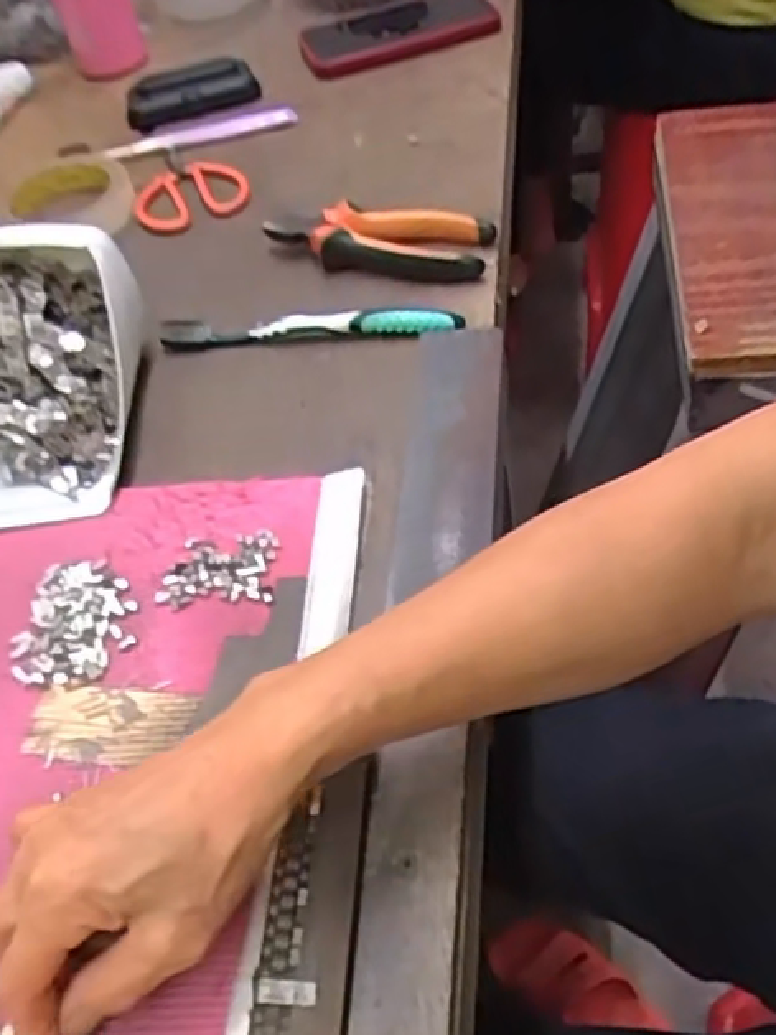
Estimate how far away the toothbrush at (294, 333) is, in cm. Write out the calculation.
Edge pixels: (158, 338), (464, 319)
Real span across the line of sight ≈ 18.7 cm
Apparent span = √((464 − 158)² + (338 − 319)²) = 307 px
Focal length ≈ 1000 px
Distance = focal length × real span / apparent span = 1000 × 18.7 / 307 = 60.9 cm
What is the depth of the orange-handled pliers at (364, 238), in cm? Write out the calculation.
Edge pixels: (262, 226), (492, 244)
Real span across the line of sight ≈ 15.0 cm
Apparent span = √((492 − 262)² + (244 − 226)²) = 231 px
Distance = focal length × real span / apparent span = 1000 × 15.0 / 231 = 64.9 cm
